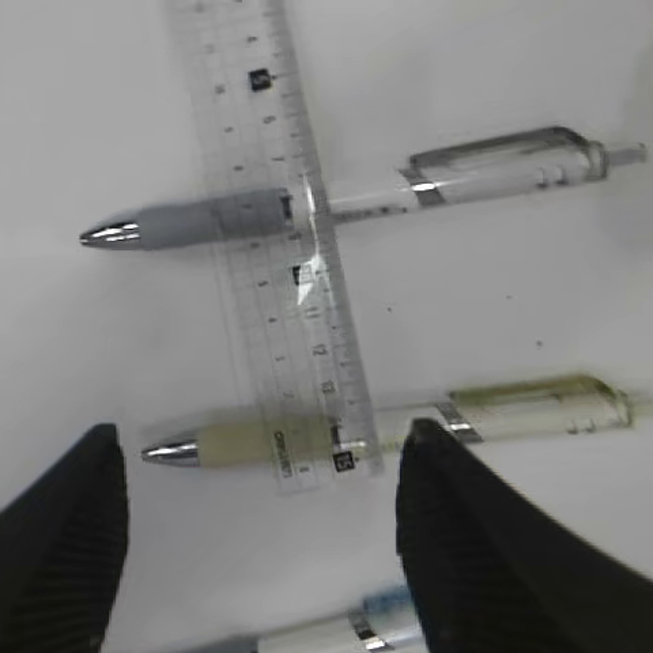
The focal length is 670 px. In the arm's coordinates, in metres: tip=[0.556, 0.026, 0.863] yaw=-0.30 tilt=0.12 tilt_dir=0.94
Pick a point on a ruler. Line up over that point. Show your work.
Ruler: pixel (264, 204)
Where the gripper would land: (247, 322)
Error right in the picture ≈ 0.005 m
Error up in the picture ≈ 0.031 m
Picture right, in the arm's axes = (cos(yaw), sin(yaw)) = (cos(-0.30), sin(-0.30)) = (0.955, -0.296)
Picture up, in the arm's axes = (-sin(yaw), cos(yaw)) = (0.296, 0.955)
Move = error right * picture right + error up * picture up = 0.005 * (0.955, -0.296) + 0.031 * (0.296, 0.955) = (0.014, 0.028) m
Target = tip + move = (0.556, 0.026) + (0.014, 0.028) = (0.570, 0.054) m
Distance to move = sqrt(0.014^2 + 0.028^2) = 0.031 m
Lined up already (within 0.02 m)? 0.031 >= 0.02, so no
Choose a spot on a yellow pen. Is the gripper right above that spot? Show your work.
Yellow pen: pixel (508, 404)
Where the gripper would land: (247, 322)
Error right in the picture ≈ 0.074 m
Error up in the picture ≈ -0.026 m
Picture right, in the arm's axes = (cos(yaw), sin(yaw)) = (cos(-0.30), sin(-0.30)) = (0.955, -0.296)
Picture up, in the arm's axes = (-sin(yaw), cos(yaw)) = (0.296, 0.955)
Move = error right * picture right + error up * picture up = 0.074 * (0.955, -0.296) + (-0.026) * (0.296, 0.955) = (0.063, -0.047) m
Target = tip + move = (0.556, 0.026) + (0.063, -0.047) = (0.619, -0.021) m
Distance to move = sqrt(0.063^2 + (-0.047)^2) = 0.079 m
Lined up (within 0.02 m)? 0.079 >= 0.02, so no
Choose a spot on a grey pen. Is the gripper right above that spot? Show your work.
Grey pen: pixel (210, 219)
Where the gripper would land: (247, 322)
Error right in the picture ≈ -0.008 m
Error up in the picture ≈ 0.027 m
Picture right, in the arm's axes = (cos(yaw), sin(yaw)) = (cos(-0.30), sin(-0.30)) = (0.955, -0.296)
Picture up, in the arm's axes = (-sin(yaw), cos(yaw)) = (0.296, 0.955)
Move = error right * picture right + error up * picture up = -0.008 * (0.955, -0.296) + 0.027 * (0.296, 0.955) = (0.000, 0.028) m
Target = tip + move = (0.556, 0.026) + (0.000, 0.028) = (0.556, 0.054) m
Distance to move = sqrt(0.000^2 + 0.028^2) = 0.028 m
Lined up (within 0.02 m)? 0.028 >= 0.02, so no
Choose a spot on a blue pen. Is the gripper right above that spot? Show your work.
Blue pen: pixel (373, 629)
Where the gripper would land: (247, 322)
Error right in the picture ≈ 0.037 m
Error up in the picture ≈ -0.096 m
Picture right, in the arm's axes = (cos(yaw), sin(yaw)) = (cos(-0.30), sin(-0.30)) = (0.955, -0.296)
Picture up, in the arm's axes = (-sin(yaw), cos(yaw)) = (0.296, 0.955)
Move = error right * picture right + error up * picture up = 0.037 * (0.955, -0.296) + (-0.096) * (0.296, 0.955) = (0.007, -0.103) m
Target = tip + move = (0.556, 0.026) + (0.007, -0.103) = (0.563, -0.077) m
Distance to move = sqrt(0.007^2 + (-0.103)^2) = 0.103 m
Lined up (within 0.02 m)? 0.103 >= 0.02, so no
